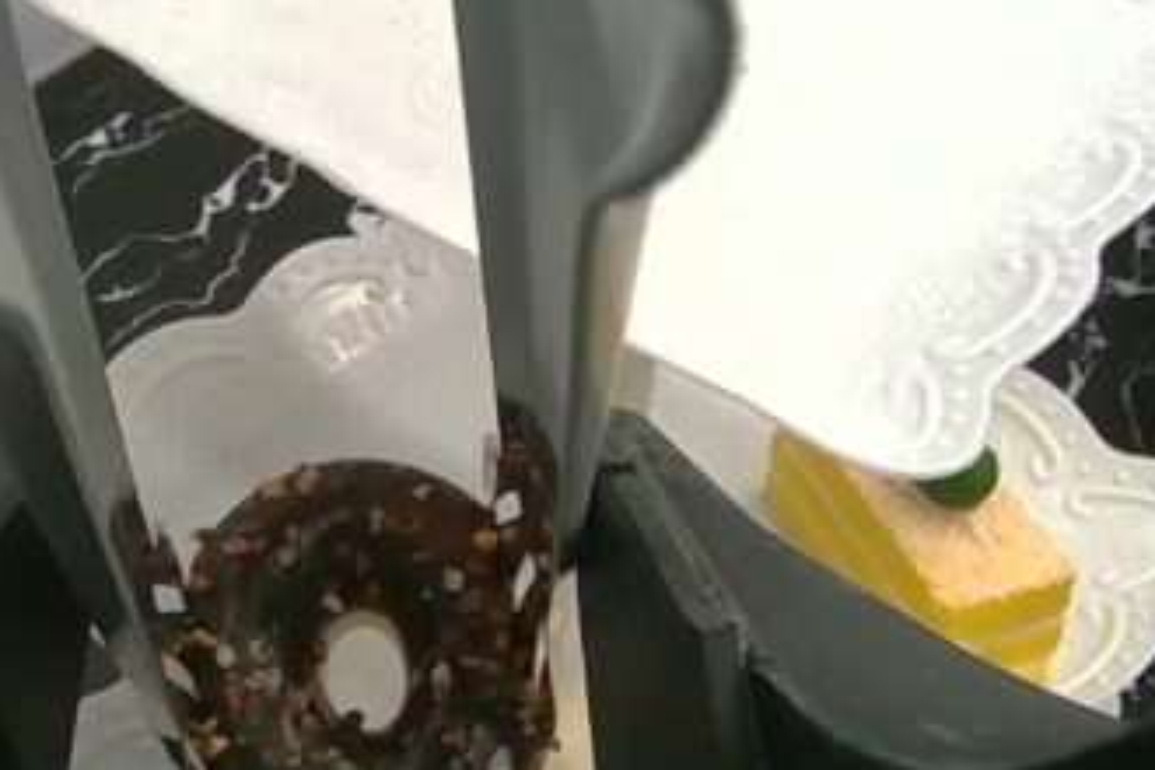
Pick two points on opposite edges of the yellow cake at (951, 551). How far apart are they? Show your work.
True size ~ 6.5 cm
Opposite edges: (770, 461), (1064, 608)
Apparent size = sqrt((1064 - 770)**2 + (608 - 461)**2) = 329 px
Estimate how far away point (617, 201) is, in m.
0.098
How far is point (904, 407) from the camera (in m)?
0.170
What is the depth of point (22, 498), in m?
0.114
